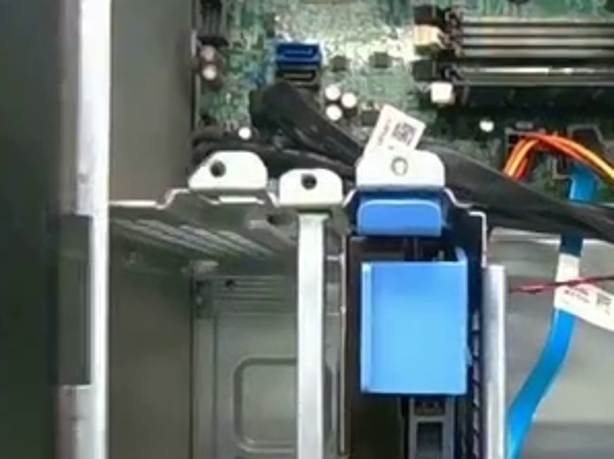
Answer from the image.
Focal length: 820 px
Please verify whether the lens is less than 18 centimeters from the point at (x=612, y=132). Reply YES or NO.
NO
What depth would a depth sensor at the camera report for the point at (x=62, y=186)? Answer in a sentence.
I'd estimate 15.9 centimeters.
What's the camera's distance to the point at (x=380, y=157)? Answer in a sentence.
I'd say 16.4 centimeters.
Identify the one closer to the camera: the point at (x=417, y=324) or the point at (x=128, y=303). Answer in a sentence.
The point at (x=417, y=324) is nearer the lens.
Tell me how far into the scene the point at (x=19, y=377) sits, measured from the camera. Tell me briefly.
Around 15.2 centimeters.
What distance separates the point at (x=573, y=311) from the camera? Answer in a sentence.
It's roughly 24.8 centimeters from the lens.
